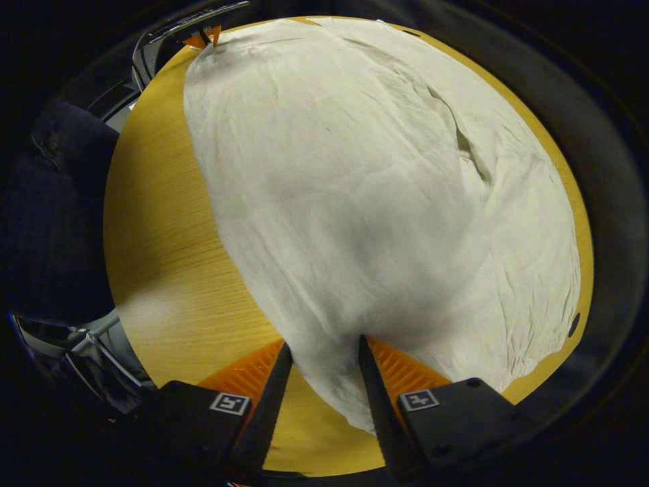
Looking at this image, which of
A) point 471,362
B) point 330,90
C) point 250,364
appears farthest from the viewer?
point 330,90

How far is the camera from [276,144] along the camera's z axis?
0.524 feet

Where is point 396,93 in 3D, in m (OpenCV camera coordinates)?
(0.077, -0.181, 0.169)

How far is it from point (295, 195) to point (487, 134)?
250 millimetres

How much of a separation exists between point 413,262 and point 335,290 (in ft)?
0.208

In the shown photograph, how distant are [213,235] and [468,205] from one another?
21.8 centimetres

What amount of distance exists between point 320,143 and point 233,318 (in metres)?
0.171

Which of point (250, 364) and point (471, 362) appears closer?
point (250, 364)

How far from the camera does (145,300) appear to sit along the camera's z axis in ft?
0.472

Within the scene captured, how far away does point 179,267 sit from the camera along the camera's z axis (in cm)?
14.9

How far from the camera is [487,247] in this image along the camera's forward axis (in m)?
0.161

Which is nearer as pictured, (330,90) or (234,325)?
(234,325)

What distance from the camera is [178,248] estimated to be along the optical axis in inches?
5.92

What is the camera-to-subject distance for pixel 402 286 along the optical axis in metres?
0.153

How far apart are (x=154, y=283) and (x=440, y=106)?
354 mm

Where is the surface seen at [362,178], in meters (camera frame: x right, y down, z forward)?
(0.029, -0.056, 0.159)

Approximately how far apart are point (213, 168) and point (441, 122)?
0.227m

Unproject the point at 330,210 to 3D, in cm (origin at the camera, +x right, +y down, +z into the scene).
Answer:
(0.5, -2.8, 15.6)

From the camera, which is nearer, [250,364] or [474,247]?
[250,364]

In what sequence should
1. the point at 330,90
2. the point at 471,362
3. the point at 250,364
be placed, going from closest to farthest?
the point at 250,364
the point at 471,362
the point at 330,90

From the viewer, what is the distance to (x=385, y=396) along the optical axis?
7.1cm

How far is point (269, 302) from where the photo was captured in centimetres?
14.8

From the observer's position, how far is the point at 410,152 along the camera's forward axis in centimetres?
16.3
